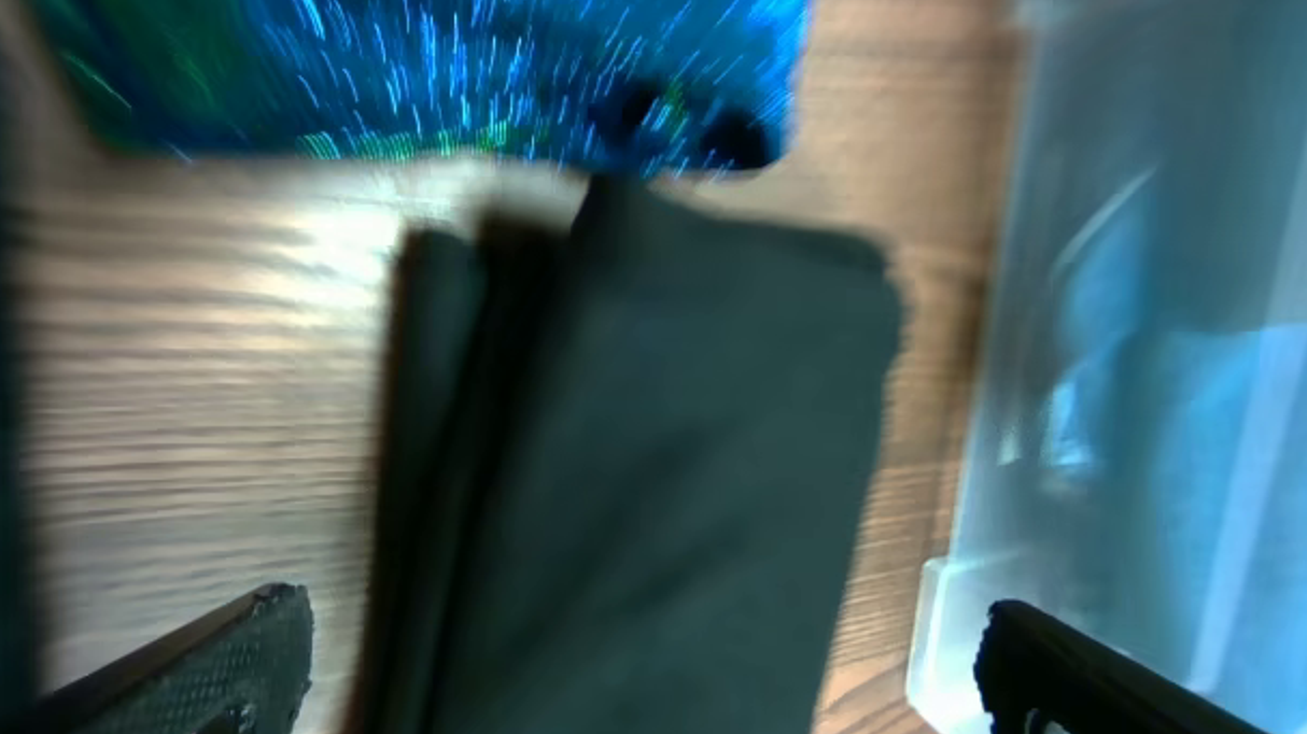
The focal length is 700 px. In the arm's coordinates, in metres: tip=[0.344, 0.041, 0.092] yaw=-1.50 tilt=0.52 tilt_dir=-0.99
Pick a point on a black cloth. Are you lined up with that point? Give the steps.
Black cloth: at (612, 549)
Spot straight below the gripper: (518, 490)
Offset right in the image: about 0.020 m
Offset up in the image: about -0.017 m
Image right, in the arm's axes = (cos(yaw), sin(yaw)) = (cos(-1.50), sin(-1.50)) = (0.071, -0.997)
Image up, in the arm's axes = (-sin(yaw), cos(yaw)) = (0.997, 0.071)
Move = offset right * image right + offset up * image up = 0.020 * (0.071, -0.997) + (-0.017) * (0.997, 0.071) = (-0.016, -0.021) m
Target = tip + move = (0.344, 0.041) + (-0.016, -0.021) = (0.328, 0.020) m
Length of the move = sqrt((-0.016)^2 + (-0.021)^2) = 0.026 m
Lined up (within 0.02 m)? 0.026 >= 0.02, so no
